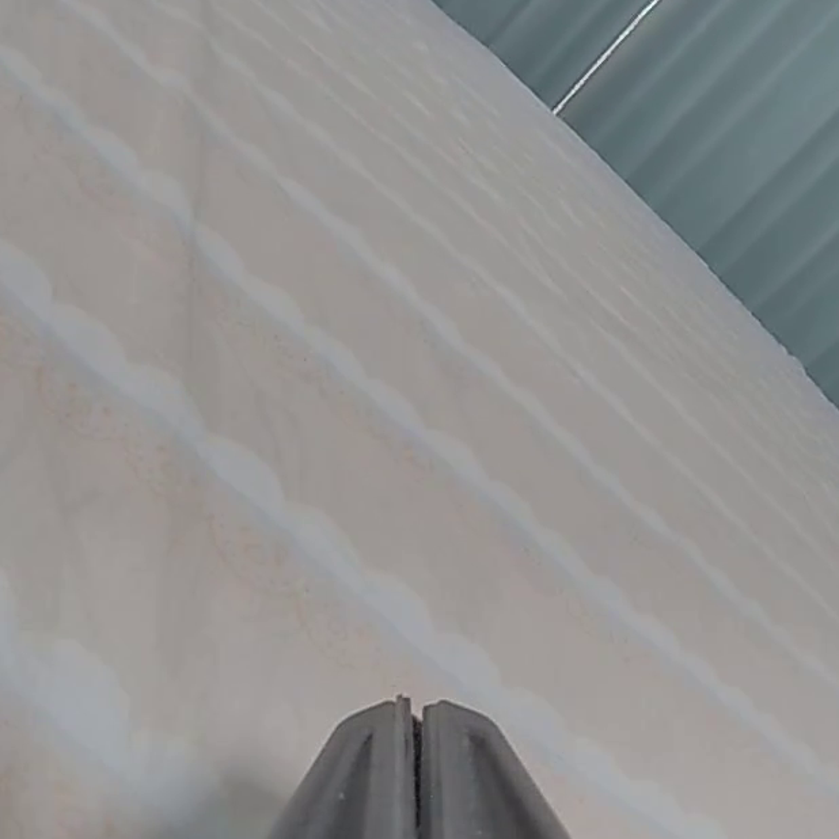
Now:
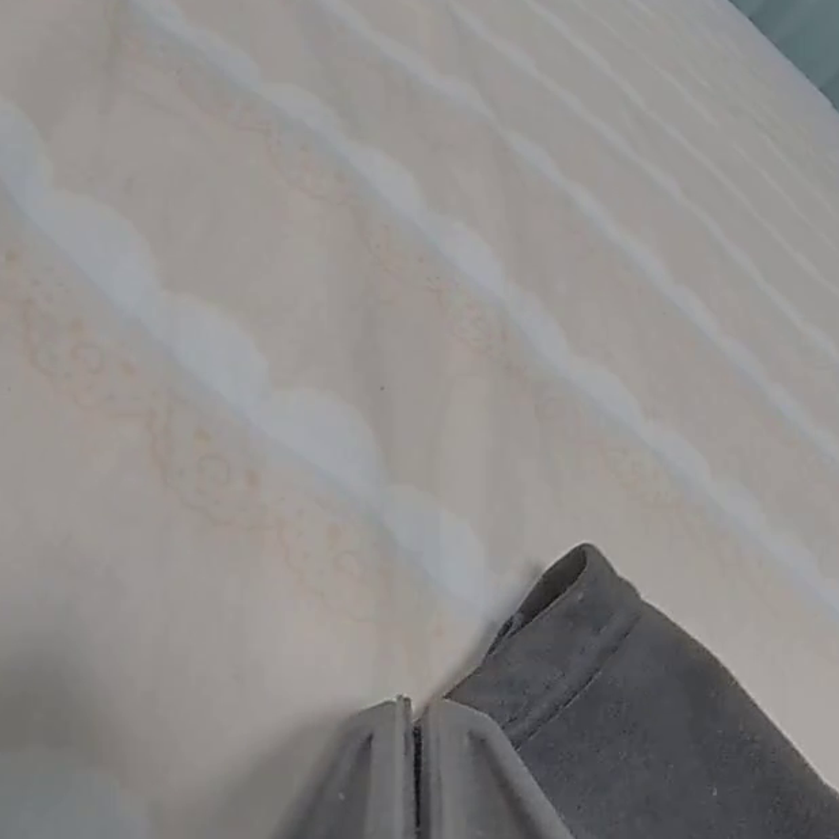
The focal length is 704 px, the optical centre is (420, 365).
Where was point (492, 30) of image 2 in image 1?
[255, 263]
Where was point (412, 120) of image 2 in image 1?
[59, 451]
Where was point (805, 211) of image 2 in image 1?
[666, 427]
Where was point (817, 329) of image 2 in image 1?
[661, 612]
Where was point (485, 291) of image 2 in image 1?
[99, 747]
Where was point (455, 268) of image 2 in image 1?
[55, 716]
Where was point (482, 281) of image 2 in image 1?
[98, 731]
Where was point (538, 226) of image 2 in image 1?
[229, 595]
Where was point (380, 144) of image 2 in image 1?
out of view
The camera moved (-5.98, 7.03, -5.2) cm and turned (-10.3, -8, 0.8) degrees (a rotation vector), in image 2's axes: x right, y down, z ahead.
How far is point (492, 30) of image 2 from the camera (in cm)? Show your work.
Same point in image 1: (255, 263)
Lens distortion: too large to triangulate
Depth by eye: about 30.6 cm
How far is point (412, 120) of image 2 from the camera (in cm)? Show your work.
Same point in image 1: (59, 451)
Lens distortion: too large to triangulate
Depth by eye: about 21.8 cm
